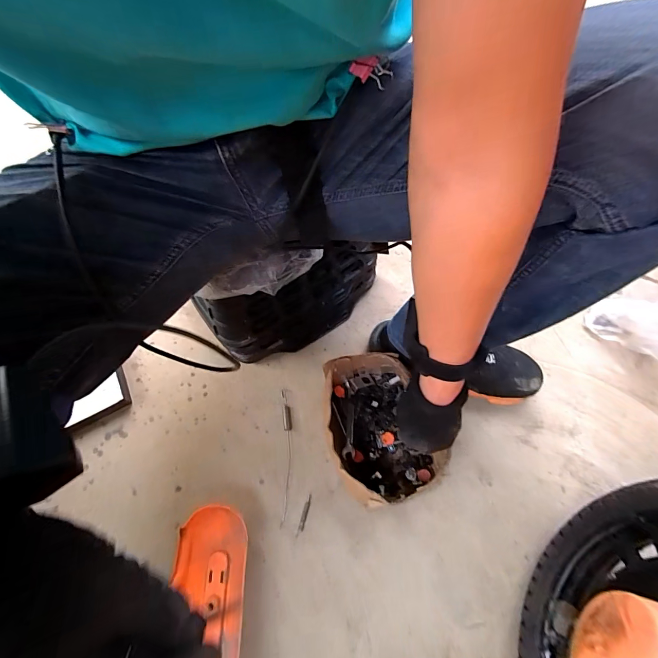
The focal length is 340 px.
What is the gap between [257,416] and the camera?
0.58 metres

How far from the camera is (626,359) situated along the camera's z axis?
58.8 centimetres

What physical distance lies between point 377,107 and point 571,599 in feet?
1.94

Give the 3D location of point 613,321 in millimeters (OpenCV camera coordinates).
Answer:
(504, -14, 598)

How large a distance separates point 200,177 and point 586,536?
59.4cm

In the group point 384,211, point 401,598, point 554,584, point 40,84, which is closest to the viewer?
point 40,84

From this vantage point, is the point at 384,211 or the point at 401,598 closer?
the point at 384,211

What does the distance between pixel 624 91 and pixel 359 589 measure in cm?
58.6

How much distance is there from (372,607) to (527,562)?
0.23 meters

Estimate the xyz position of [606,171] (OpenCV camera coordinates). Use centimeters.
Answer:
(17.8, -10.1, 21.7)

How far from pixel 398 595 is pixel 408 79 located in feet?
1.97

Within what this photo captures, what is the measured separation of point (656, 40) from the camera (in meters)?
0.18

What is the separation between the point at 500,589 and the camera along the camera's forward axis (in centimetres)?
46.3

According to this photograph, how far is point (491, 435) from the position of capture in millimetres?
542

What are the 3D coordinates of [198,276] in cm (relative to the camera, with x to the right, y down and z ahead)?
(-14.2, -5.7, 36.7)

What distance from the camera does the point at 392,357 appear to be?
506 millimetres

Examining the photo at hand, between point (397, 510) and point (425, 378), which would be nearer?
point (425, 378)

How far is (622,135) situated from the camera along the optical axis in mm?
203

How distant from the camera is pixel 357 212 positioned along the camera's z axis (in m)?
0.33

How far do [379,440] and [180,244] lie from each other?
0.41m

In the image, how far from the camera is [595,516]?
1.365 ft

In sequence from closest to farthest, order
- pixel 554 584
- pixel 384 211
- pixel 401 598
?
pixel 384 211 → pixel 554 584 → pixel 401 598

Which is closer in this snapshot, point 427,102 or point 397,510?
point 427,102
